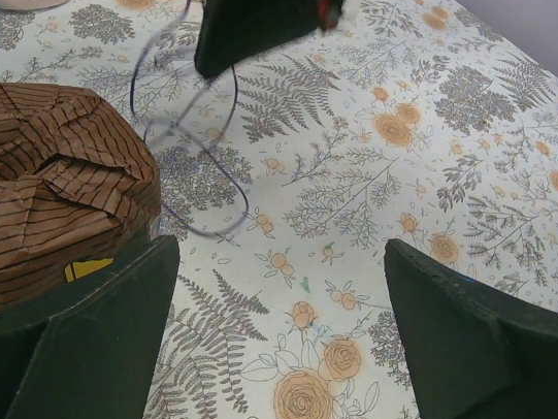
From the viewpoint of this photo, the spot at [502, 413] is 0.07 metres away.
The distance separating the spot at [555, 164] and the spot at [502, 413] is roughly 0.51 metres.
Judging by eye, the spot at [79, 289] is 0.09 metres from the camera.
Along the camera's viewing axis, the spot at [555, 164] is 0.48 metres out.
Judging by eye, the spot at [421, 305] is 0.11 metres from the camera.
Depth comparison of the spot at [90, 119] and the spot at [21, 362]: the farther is the spot at [90, 119].
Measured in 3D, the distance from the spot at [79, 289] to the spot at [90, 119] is 0.11 metres.
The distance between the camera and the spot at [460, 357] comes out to 0.09 metres.
